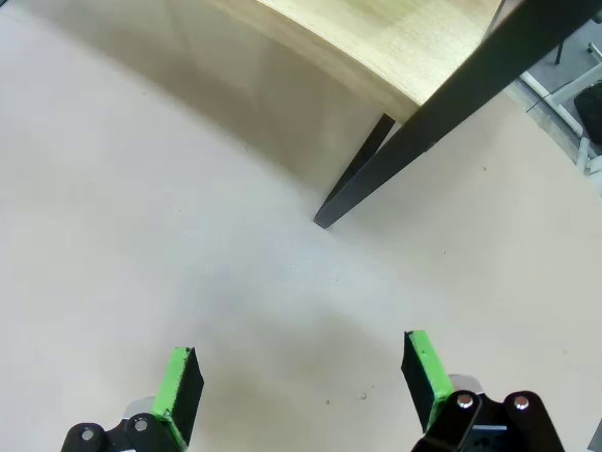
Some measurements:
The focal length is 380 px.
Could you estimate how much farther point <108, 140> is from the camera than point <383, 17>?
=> 14.3 centimeters
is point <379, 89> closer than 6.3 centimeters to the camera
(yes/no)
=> no
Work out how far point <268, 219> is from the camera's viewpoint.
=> 25.7 centimeters
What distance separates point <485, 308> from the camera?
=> 26.9 centimeters
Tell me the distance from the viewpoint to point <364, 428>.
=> 24.0 centimeters
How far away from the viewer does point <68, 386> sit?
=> 21.5 centimeters
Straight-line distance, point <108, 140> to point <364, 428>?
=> 28.4 centimeters
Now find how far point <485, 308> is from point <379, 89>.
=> 22.9 centimeters
